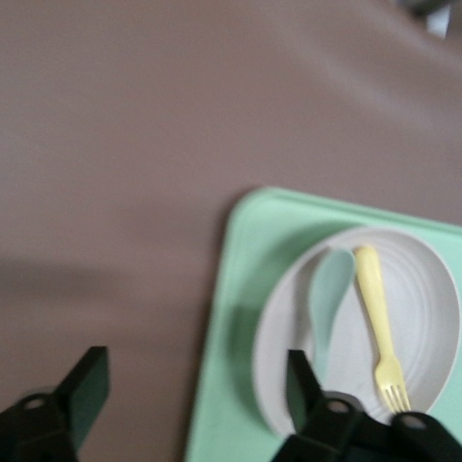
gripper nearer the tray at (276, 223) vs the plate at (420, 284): tray
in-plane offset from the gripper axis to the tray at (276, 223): right by 5.3 cm; up by 6.0 cm
